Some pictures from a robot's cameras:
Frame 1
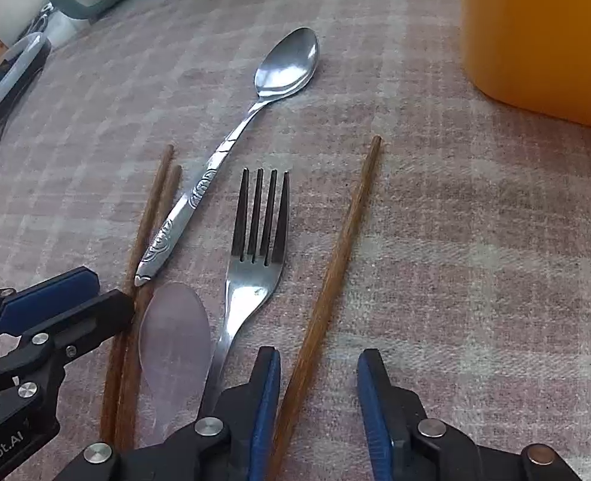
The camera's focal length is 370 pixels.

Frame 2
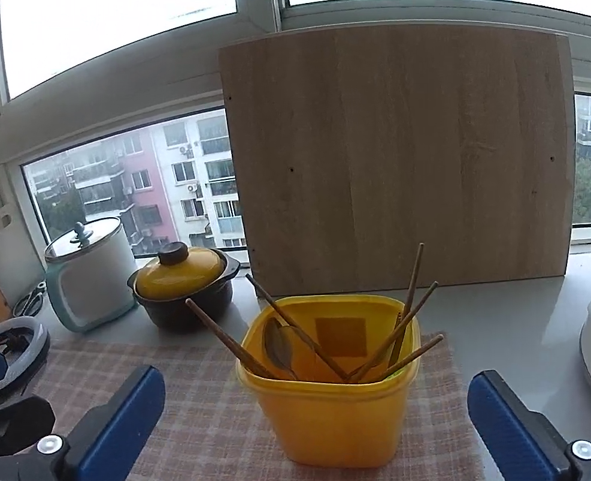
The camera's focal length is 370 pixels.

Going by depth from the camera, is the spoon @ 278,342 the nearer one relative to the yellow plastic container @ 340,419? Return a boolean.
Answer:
false
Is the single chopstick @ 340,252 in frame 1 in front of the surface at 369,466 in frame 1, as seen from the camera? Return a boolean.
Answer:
false
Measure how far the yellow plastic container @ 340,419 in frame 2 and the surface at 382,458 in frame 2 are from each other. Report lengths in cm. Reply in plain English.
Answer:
About 8.8 centimetres.
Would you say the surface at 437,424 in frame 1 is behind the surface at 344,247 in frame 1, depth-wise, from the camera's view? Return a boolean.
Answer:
false
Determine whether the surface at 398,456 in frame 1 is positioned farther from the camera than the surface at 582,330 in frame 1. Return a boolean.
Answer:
false
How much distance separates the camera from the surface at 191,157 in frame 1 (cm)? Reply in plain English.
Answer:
That's 19.0 centimetres.
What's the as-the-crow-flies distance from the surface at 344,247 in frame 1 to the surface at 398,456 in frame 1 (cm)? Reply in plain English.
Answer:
8.6 centimetres or so.
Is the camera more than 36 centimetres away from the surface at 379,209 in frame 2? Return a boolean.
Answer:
true
